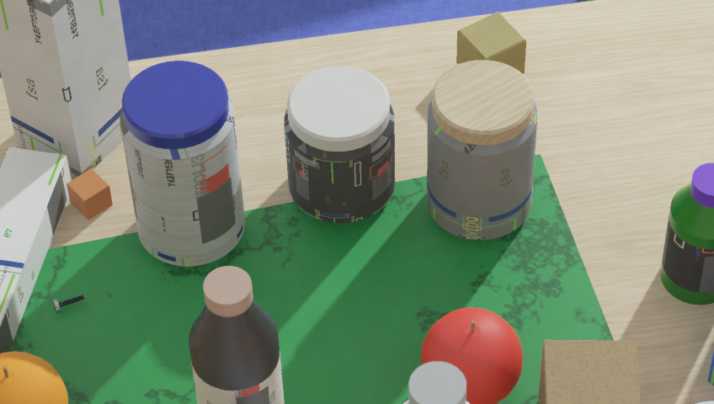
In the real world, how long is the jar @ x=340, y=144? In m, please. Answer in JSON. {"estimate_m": 0.1}
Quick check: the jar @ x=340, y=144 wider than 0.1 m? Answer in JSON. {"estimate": false}
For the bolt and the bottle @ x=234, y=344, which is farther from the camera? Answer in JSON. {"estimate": "bolt"}
